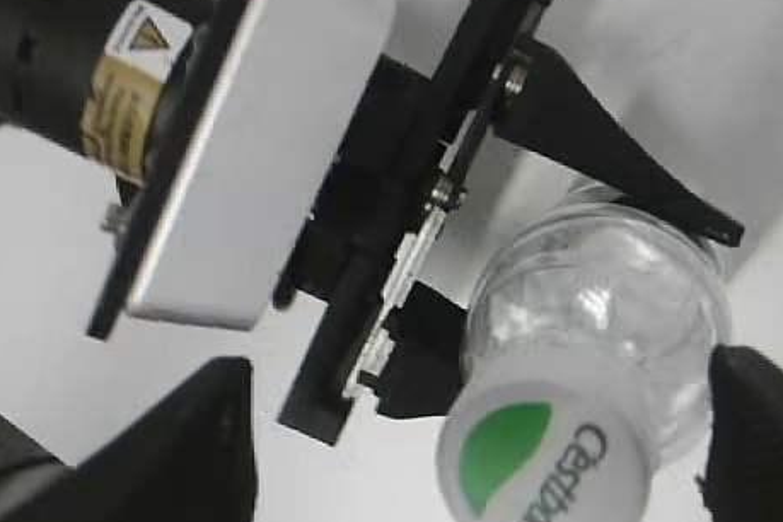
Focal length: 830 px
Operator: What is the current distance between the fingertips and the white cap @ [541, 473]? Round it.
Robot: 0.01 m
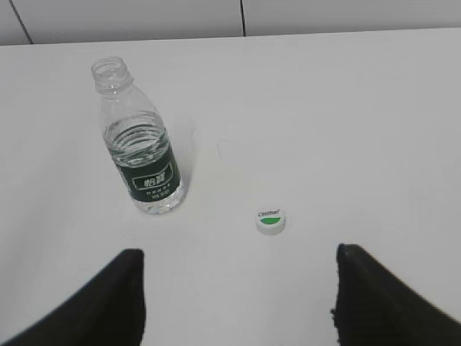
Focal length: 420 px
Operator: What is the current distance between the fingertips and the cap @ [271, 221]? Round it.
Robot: 0.31 m
